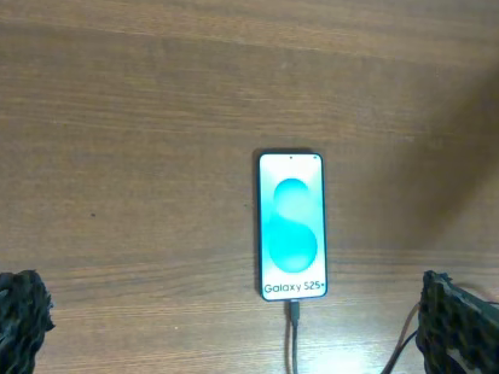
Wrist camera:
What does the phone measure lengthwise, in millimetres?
I'd guess 156 mm.
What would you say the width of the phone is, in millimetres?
I'd put it at 74 mm.
